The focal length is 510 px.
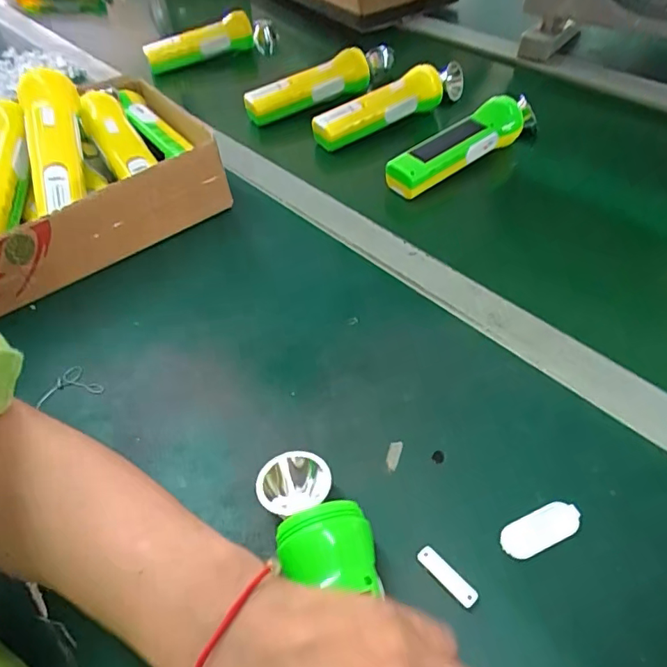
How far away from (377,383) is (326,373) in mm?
40

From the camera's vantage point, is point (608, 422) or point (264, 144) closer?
point (608, 422)

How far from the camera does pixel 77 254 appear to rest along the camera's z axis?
0.471 meters

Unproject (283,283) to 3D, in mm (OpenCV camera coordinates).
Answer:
(-44, -43, 447)

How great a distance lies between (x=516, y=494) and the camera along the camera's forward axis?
0.323 meters

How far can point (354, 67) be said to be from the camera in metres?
0.738

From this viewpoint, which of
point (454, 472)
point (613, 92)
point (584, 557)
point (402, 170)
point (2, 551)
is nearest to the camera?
point (2, 551)

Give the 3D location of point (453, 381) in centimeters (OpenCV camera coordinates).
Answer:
(8.9, 3.6, 38.2)

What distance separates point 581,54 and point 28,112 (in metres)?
1.132

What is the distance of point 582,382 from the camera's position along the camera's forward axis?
0.375 m

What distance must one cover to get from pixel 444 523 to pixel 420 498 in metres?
0.022

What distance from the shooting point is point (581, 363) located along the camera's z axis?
383 millimetres

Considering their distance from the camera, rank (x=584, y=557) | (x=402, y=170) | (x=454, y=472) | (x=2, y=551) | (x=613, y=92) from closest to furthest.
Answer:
(x=2, y=551) < (x=584, y=557) < (x=454, y=472) < (x=402, y=170) < (x=613, y=92)

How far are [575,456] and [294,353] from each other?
212 millimetres

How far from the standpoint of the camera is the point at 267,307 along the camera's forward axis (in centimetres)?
43.5

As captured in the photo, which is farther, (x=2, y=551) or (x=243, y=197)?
(x=243, y=197)

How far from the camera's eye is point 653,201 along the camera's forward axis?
2.561ft

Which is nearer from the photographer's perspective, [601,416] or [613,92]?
[601,416]

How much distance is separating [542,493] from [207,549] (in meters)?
0.213

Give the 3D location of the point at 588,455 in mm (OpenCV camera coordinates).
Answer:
(168, 80, 339)

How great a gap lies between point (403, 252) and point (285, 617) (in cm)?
35.8

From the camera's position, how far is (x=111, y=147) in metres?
0.560

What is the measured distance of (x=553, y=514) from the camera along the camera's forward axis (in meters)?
0.314
